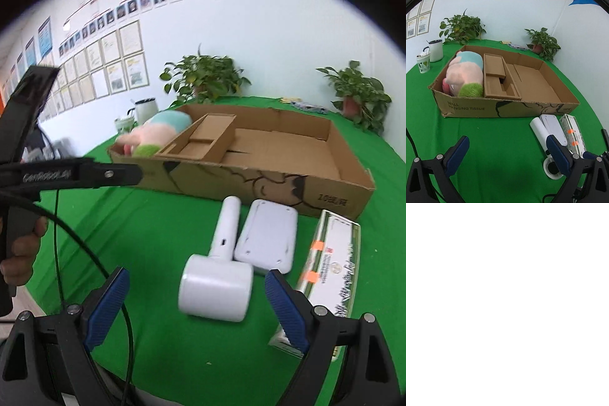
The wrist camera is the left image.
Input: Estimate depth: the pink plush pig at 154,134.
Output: I'd estimate 313 millimeters.
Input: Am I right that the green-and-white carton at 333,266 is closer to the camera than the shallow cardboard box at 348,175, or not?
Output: yep
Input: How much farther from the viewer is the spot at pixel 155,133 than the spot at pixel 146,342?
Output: The spot at pixel 155,133 sits 174 millimeters further back.
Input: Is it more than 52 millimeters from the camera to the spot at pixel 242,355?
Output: yep
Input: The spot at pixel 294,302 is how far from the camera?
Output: The spot at pixel 294,302 sits about 73 millimeters away.
